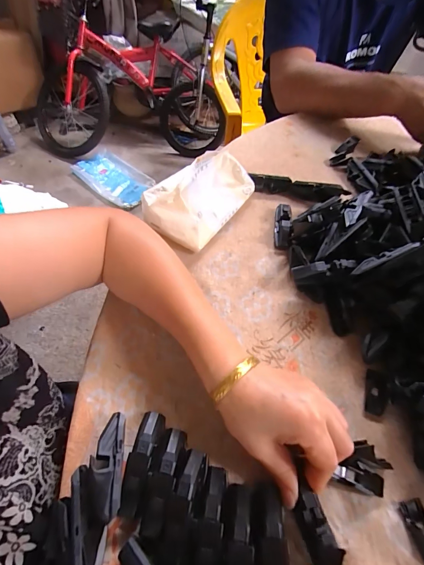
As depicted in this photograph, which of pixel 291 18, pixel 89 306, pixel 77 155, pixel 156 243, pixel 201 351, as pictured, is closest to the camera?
pixel 201 351

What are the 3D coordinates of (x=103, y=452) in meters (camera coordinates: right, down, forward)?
(-0.088, 0.136, 0.244)

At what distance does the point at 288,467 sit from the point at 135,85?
6.251 feet

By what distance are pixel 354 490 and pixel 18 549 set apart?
259mm

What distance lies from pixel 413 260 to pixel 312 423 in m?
0.184

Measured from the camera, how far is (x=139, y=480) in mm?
237

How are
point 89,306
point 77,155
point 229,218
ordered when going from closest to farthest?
point 229,218
point 89,306
point 77,155

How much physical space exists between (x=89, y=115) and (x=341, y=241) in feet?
5.656

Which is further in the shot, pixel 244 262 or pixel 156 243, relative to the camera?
pixel 244 262

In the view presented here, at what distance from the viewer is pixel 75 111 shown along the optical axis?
1.587 meters

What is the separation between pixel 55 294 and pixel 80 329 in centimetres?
91.9

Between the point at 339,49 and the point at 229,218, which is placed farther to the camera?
the point at 339,49

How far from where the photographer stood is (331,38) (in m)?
0.712

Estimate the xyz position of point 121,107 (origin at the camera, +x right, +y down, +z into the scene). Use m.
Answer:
(-0.549, -1.056, 1.772)

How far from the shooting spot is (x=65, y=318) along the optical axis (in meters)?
1.145

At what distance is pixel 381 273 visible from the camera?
1.002 feet

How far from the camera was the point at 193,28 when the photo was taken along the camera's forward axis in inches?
63.77

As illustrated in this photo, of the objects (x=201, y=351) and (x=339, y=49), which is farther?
(x=339, y=49)

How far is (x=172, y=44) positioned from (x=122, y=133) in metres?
0.565

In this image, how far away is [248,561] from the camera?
21.5cm

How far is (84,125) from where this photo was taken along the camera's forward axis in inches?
65.64

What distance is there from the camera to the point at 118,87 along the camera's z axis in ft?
5.452

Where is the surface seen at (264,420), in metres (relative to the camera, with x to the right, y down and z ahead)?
(0.038, 0.100, 0.225)
